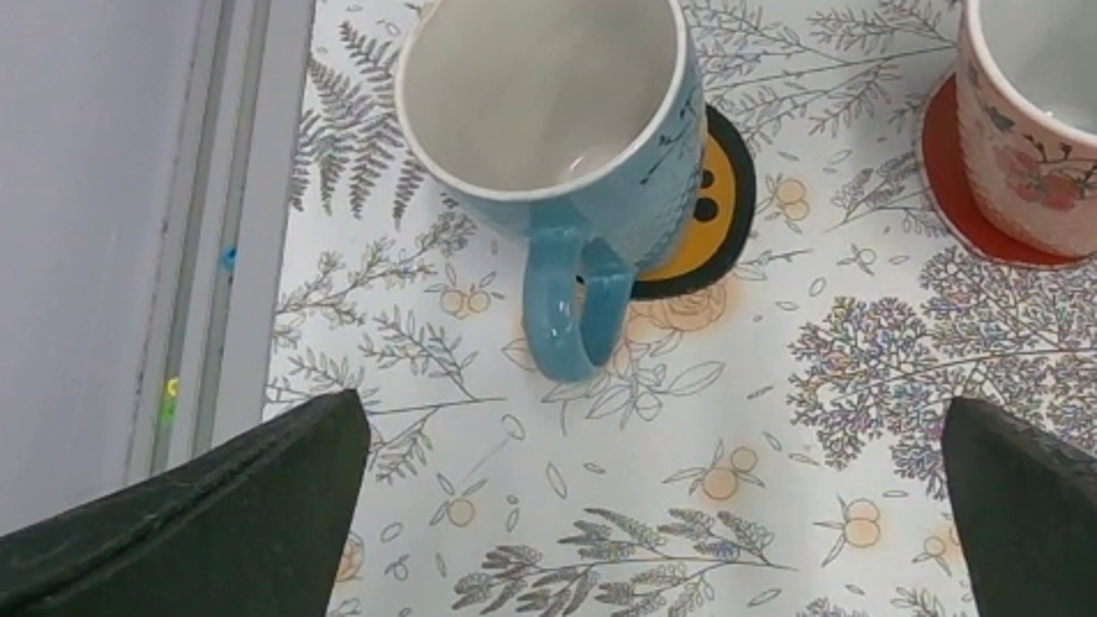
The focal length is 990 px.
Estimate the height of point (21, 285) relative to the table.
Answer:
2.4 centimetres
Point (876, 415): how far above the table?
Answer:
0.0 centimetres
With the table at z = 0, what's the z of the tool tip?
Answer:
18.2 centimetres
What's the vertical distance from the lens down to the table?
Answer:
32.7 centimetres
